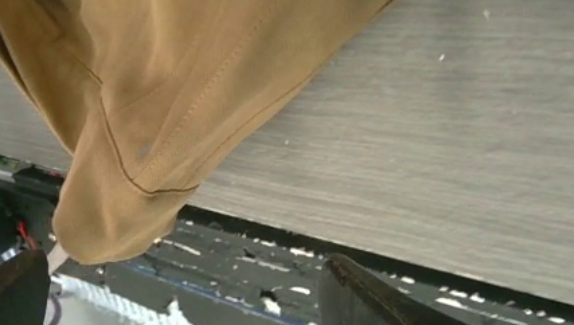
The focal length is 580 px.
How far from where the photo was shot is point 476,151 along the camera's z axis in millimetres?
253

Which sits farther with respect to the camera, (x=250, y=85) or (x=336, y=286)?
(x=250, y=85)

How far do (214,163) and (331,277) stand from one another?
11.8 cm

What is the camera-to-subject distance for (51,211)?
1.531 ft

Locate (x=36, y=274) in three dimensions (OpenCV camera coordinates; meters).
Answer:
(-0.060, 0.027, 0.131)

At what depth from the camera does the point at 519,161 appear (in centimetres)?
24.6

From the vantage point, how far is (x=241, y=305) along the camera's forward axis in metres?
0.394

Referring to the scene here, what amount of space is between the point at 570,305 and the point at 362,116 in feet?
0.393

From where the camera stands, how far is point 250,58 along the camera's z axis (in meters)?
0.223

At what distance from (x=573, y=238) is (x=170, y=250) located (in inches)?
10.12

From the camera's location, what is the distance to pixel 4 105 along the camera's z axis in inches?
17.62

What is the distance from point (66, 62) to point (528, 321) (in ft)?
0.914

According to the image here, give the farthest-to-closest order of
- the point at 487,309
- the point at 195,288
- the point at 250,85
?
the point at 195,288 → the point at 487,309 → the point at 250,85

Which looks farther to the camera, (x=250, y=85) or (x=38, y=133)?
(x=38, y=133)

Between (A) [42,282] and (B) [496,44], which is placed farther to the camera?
(B) [496,44]

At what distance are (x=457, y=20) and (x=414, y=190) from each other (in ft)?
0.262

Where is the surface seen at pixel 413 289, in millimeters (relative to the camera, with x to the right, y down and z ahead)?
(63, 65, 307)

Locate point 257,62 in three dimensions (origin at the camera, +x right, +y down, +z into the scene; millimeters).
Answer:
(-12, -38, 223)

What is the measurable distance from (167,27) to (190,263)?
0.636 ft

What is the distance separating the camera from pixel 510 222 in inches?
10.28

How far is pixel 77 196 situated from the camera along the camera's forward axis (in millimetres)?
235

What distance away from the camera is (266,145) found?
0.314m

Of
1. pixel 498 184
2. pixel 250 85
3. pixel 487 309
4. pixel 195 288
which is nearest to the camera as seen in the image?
pixel 250 85
